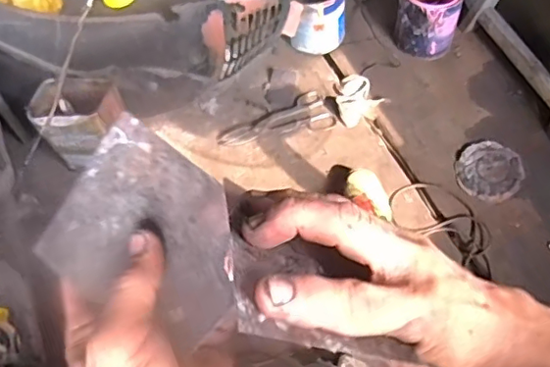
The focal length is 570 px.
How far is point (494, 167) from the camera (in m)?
1.318
